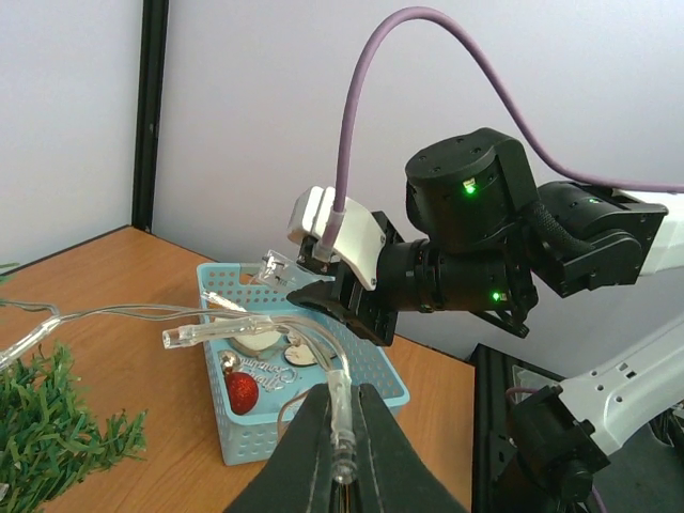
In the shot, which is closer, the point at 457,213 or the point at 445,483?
the point at 457,213

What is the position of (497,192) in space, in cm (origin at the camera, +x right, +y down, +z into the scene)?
(9.8, -4.0, 25.7)

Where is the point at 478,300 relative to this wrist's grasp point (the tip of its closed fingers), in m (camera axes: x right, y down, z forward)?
(0.097, -0.005, 0.198)

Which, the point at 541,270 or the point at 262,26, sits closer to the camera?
the point at 541,270

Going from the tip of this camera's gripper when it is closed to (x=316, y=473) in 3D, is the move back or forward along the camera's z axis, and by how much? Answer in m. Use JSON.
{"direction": "back", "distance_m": 0.032}

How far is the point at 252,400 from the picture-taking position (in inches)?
18.96

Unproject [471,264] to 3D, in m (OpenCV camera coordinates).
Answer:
(0.092, 0.005, 0.289)

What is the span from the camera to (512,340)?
0.747 m

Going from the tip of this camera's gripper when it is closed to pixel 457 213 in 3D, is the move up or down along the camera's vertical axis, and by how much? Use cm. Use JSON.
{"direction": "up", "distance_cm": 6.2}

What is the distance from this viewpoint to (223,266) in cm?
62.6

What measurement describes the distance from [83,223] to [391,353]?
59.4 centimetres

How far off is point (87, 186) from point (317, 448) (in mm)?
810

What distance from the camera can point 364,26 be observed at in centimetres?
62.8

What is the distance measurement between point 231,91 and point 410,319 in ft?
1.726

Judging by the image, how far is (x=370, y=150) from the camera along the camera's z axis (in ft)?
2.280

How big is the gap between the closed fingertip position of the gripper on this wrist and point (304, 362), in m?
0.515

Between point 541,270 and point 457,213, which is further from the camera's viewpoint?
point 541,270

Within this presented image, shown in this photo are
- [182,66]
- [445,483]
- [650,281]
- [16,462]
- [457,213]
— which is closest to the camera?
[16,462]

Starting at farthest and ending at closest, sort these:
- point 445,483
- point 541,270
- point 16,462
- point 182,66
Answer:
point 182,66
point 445,483
point 541,270
point 16,462

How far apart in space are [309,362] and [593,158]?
0.504m

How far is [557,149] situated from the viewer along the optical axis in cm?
60.8

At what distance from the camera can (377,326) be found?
1.108 ft

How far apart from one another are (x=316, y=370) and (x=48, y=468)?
1.454 ft

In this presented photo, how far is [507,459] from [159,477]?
41.2 cm

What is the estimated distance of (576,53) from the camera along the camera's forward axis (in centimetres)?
55.8

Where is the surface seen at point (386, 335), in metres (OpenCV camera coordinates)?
(0.040, 0.064, 0.349)

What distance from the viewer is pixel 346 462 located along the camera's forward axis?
0.069 m
